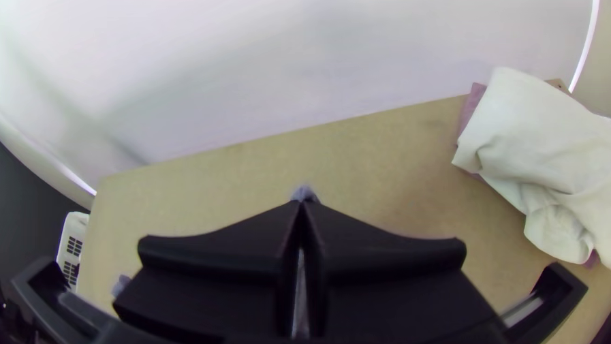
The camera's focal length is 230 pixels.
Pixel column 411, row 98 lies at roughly 38.7cm from the camera.
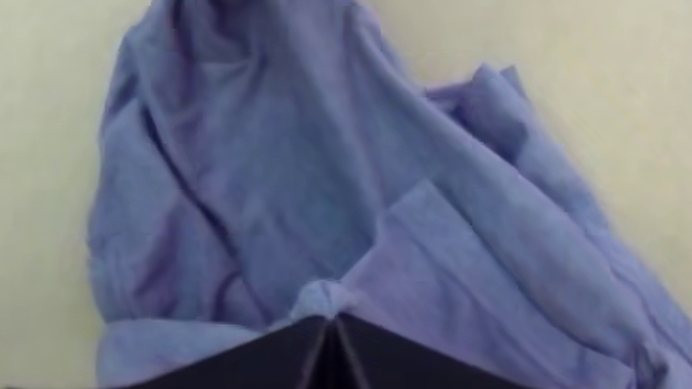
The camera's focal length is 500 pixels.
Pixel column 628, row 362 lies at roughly 21.8cm from the camera.
